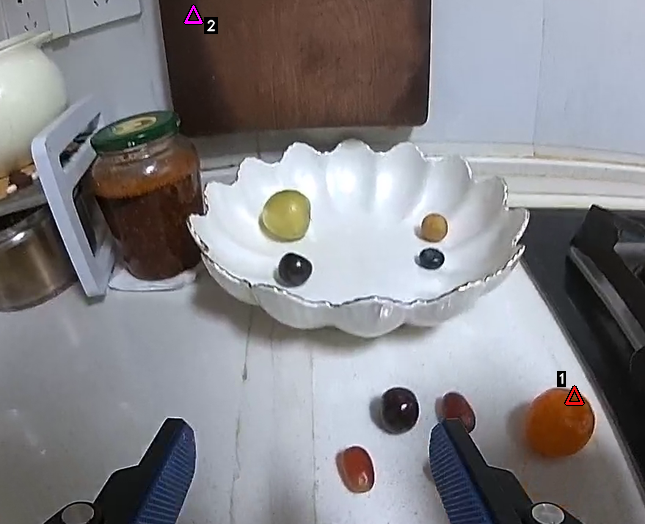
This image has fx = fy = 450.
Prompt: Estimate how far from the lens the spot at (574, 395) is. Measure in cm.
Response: 23.7cm

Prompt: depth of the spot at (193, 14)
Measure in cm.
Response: 38.6cm

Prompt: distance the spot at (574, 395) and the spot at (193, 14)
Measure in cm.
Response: 45.5cm

